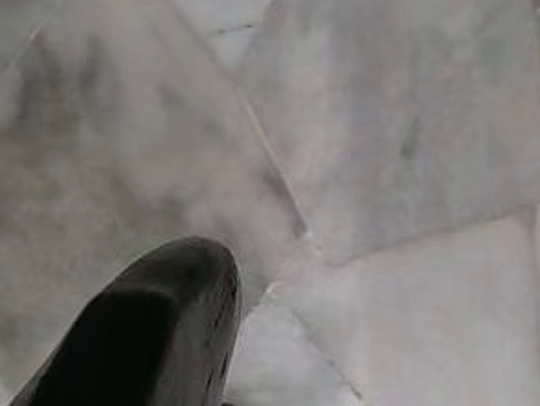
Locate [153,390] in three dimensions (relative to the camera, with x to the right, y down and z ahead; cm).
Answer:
(-1.0, 1.6, 6.2)

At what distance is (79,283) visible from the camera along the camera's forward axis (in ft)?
2.126

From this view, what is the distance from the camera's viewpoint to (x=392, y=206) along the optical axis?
25.19 inches

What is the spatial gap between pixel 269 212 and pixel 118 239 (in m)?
0.131

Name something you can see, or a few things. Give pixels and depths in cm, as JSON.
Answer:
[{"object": "marble floor", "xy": [414, 118], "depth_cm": 64.9}]

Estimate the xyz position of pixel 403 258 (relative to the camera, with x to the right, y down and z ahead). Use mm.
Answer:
(115, 48, 633)

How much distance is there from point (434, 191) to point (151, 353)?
1.948ft

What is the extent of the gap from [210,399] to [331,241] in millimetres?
559

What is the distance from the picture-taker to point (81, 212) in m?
0.657

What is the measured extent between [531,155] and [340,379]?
25.4 cm

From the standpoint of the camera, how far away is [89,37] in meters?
0.682

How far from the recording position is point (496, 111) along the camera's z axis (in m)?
0.644

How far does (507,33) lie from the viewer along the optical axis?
65.3 cm

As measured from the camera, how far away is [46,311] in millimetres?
647

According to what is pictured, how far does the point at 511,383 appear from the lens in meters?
0.609
